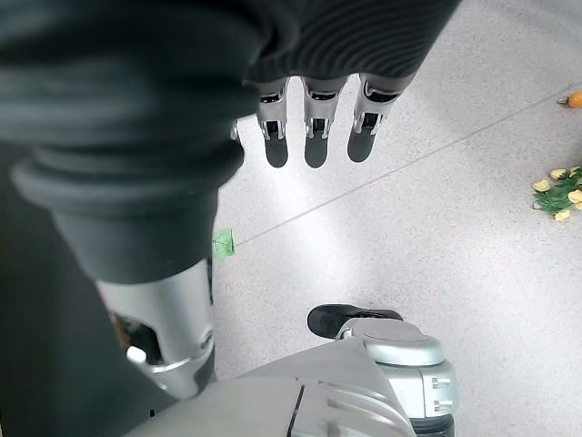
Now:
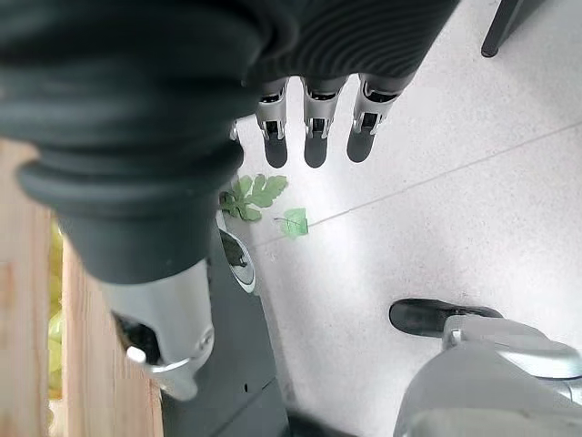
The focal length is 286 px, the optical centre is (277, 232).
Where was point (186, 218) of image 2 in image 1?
on the gripper
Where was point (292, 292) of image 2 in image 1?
[224, 310]
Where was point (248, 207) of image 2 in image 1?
hidden
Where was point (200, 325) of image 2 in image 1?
on the gripper
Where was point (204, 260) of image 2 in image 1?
on the gripper
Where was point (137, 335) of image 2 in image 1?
on the gripper
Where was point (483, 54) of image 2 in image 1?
hidden
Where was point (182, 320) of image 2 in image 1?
on the gripper
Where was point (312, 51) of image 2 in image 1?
on the gripper
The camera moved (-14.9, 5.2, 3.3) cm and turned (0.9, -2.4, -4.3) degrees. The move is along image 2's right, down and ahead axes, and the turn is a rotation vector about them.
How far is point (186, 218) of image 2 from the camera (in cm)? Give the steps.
In image 1: it moves with the camera, so can't triangulate
Depth ~ 6.0 cm
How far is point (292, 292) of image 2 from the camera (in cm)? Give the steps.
In image 1: (224, 310)
Lens distortion: small
Corrected for the turn = (224, 310) rotated by (-0.9, 2.4, 4.3) degrees = (230, 311)
Shift in x = 230 - 292 = -62 px
Pixels from centre = 230 - 277 = -47 px
Depth = (focal length * move right - pixels from centre * move ahead) / shift = (286 * (-14.9) - (-47) * 3.3) / (-62) = (-4261.4 - (-155.1)) / (-62) = -4106.3 / (-62) = 66.2 cm
